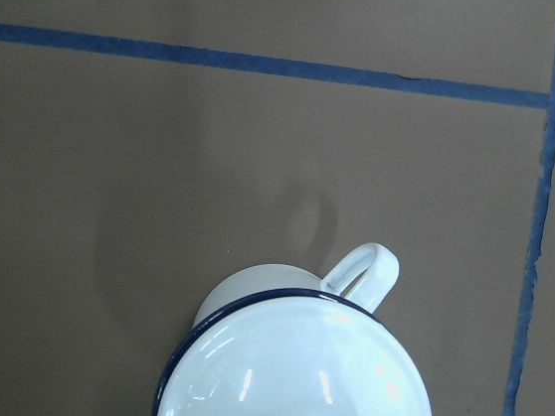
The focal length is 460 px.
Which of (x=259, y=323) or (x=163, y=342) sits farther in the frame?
(x=163, y=342)

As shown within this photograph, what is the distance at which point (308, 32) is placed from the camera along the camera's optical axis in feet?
0.905

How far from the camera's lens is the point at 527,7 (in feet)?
0.932

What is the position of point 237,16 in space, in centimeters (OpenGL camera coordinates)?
(-2.4, 11.3, -27.2)

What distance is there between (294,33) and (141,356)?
0.216m

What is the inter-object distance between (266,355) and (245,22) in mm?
194

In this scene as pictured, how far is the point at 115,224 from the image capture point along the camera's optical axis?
0.275m

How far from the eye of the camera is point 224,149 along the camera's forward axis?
277 mm

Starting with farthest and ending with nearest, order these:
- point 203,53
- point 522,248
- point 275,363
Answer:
point 522,248, point 203,53, point 275,363

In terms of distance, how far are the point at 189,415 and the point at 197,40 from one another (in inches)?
7.99

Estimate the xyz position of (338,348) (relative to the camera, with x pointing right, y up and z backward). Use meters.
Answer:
(0.023, -0.053, -0.174)

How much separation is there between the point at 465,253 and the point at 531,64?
12.4cm

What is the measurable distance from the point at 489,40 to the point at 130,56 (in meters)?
0.216

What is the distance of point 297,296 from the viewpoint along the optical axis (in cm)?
17.9

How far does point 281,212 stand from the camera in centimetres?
28.2

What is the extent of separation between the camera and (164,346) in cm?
28.2

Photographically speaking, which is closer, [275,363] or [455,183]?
[275,363]

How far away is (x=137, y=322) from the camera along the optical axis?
0.280m

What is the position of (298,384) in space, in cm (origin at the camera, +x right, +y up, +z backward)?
(0.8, -6.5, -16.9)

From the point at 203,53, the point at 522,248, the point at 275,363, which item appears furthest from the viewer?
the point at 522,248

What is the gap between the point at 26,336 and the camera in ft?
0.903

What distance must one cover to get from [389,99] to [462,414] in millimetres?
208
